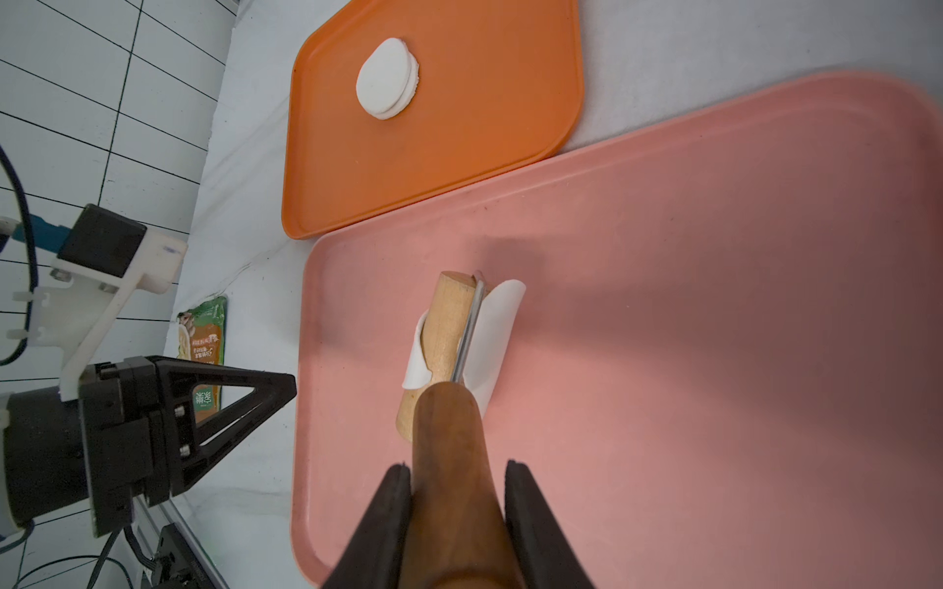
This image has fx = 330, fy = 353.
To be at the orange plastic tray at (489, 115), must the pink tray at (715, 408) go farther from the camera or closer to it?
farther
The pink tray at (715, 408) is the destination. Which way should the orange plastic tray at (489, 115) be pushed: left or right?
right
If someone slid the pink tray at (715, 408) over to the orange plastic tray at (489, 115), would it travel up or down in the frame?
up
